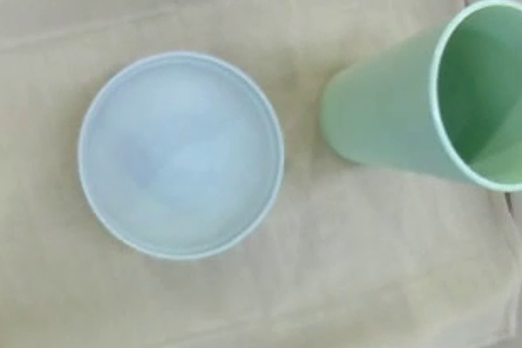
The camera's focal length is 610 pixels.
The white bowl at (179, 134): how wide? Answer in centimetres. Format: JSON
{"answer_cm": 12.2}
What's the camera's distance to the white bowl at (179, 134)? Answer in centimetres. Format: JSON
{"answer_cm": 36.6}
